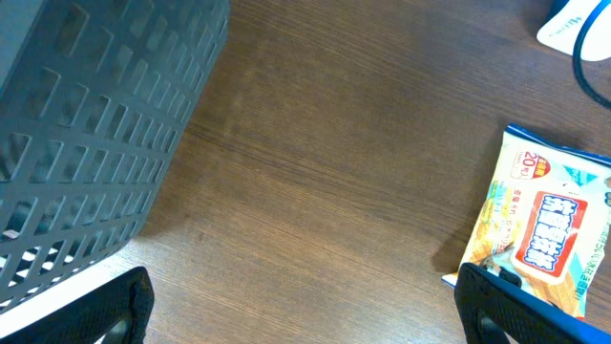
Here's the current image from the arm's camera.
Q: Distance between end-effector fingertips and the packet? Tell me briefly.
A: roughly 38.0 cm
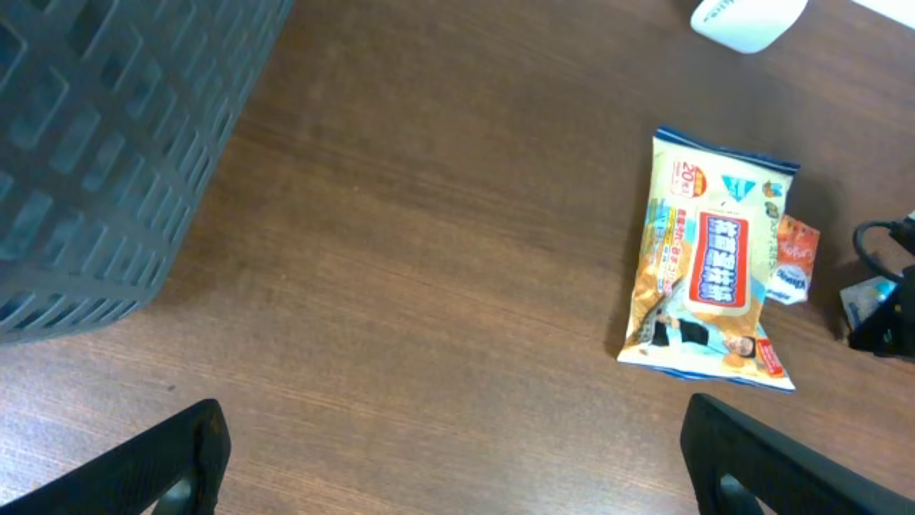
Q: Distance between end-effector fingertips and the dark basket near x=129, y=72? Tell me briefly.
A: roughly 19.4 cm
